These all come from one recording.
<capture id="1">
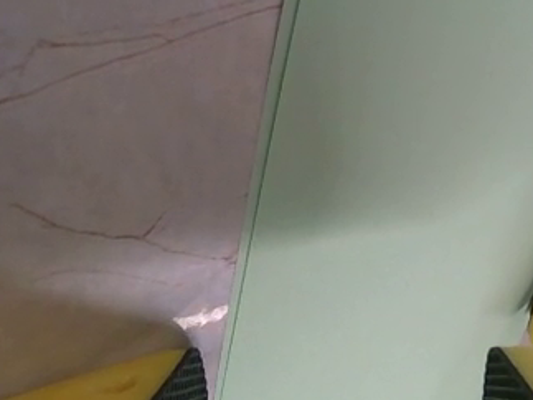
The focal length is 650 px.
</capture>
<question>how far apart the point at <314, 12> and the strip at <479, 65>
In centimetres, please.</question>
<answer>3.7cm</answer>
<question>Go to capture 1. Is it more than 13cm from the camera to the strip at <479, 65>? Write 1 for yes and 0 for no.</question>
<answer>0</answer>
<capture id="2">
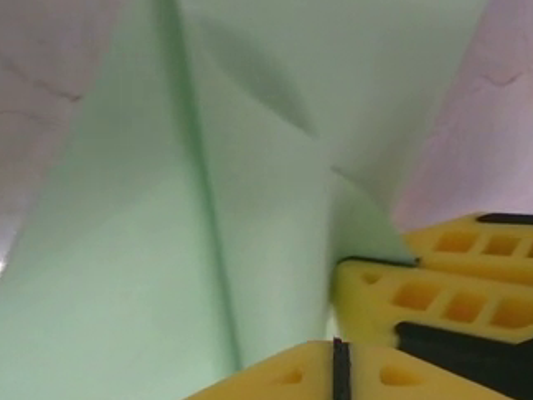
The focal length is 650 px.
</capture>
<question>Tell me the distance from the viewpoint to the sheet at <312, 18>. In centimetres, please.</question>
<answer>13.4cm</answer>
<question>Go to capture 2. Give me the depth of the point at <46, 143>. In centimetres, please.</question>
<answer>10.5cm</answer>
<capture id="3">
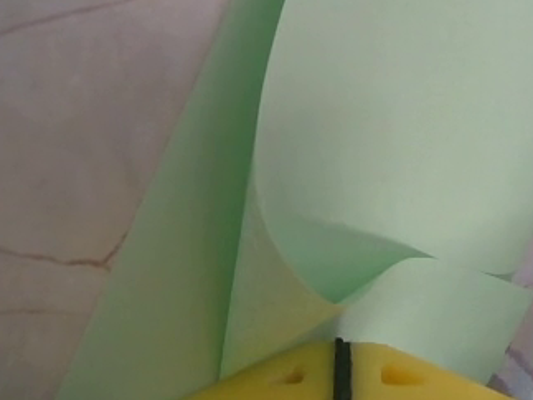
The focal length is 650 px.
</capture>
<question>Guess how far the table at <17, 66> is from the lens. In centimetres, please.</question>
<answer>4.9cm</answer>
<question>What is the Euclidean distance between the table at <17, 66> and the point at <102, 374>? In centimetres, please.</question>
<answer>3.3cm</answer>
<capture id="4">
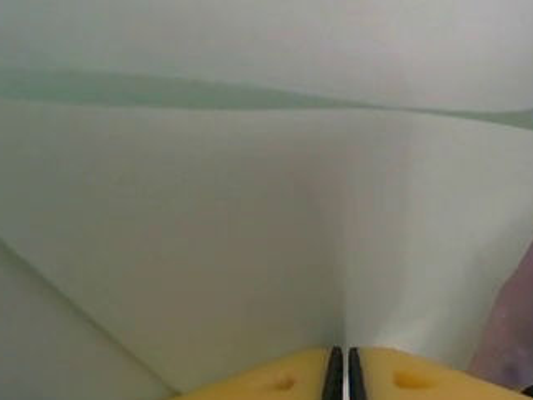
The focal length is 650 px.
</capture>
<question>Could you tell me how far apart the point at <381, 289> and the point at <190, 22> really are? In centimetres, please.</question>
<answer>5.2cm</answer>
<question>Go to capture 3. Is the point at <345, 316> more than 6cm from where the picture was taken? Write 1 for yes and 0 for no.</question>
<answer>1</answer>
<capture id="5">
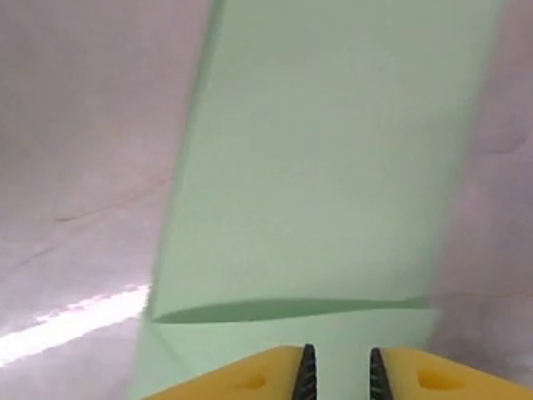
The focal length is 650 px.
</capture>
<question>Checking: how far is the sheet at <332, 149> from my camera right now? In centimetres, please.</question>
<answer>16.7cm</answer>
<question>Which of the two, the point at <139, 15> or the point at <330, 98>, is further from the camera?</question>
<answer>The point at <330, 98></answer>
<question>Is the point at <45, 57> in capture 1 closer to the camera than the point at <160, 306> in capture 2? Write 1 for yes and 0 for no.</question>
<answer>1</answer>
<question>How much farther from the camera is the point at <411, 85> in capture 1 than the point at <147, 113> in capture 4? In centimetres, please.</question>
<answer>3.1cm</answer>
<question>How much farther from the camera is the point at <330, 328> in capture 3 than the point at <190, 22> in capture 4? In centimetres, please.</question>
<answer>3.0cm</answer>
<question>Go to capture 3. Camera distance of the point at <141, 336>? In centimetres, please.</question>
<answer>6.9cm</answer>
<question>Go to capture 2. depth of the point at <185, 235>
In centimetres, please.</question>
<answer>13.1cm</answer>
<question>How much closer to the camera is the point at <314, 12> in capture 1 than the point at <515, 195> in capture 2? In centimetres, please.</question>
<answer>16.2cm</answer>
